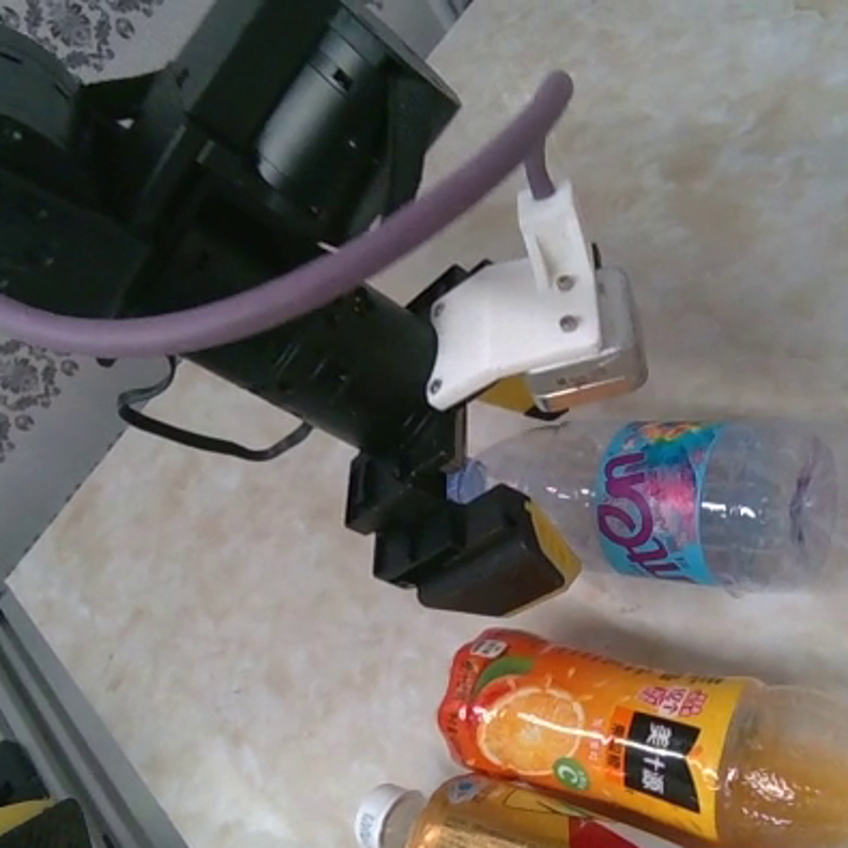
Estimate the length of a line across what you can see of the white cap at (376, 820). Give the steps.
True span ≈ 2.9 cm
Opposite edges: (363, 847), (394, 786)
Span in pixels = √((394 − 363)² + (847 − 786)²) = 68 px
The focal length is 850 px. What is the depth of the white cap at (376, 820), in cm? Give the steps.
Depth = focal length × true span / span in pixels = 850 × 2.9 / 68 = 36.2 cm
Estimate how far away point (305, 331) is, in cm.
28.0
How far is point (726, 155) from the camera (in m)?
0.513
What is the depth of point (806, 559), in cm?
33.4
